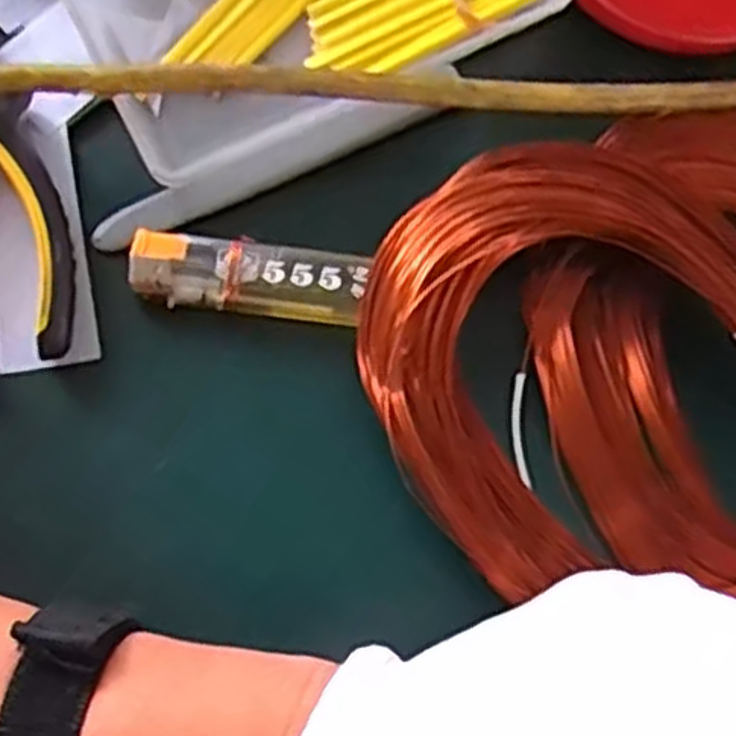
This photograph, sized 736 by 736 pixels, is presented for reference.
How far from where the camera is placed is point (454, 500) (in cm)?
29.6

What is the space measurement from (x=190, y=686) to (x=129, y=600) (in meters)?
0.061

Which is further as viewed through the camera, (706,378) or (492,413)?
(706,378)

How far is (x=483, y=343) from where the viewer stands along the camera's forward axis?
0.323 metres

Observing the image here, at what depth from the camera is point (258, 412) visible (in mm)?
314

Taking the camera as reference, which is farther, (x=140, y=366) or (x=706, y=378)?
(x=706, y=378)

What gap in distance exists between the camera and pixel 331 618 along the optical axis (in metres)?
0.283

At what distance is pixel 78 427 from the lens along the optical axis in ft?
0.995

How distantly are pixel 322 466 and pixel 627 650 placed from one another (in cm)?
12.4

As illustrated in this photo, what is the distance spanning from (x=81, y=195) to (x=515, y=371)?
0.154 metres

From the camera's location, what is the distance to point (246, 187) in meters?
0.335

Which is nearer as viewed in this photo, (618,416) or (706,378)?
(618,416)

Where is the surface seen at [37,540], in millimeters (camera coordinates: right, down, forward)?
(-101, 53, 287)

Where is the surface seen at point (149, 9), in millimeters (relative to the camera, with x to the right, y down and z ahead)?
(-76, -121, 344)

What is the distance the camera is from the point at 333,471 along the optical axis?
0.305 meters

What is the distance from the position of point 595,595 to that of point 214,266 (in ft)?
0.530

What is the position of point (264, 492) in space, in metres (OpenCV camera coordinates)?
(-0.032, 0.039, 0.300)

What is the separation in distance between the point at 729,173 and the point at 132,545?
0.724 ft

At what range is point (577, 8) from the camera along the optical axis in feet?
1.152

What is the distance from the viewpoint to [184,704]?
22.3 centimetres
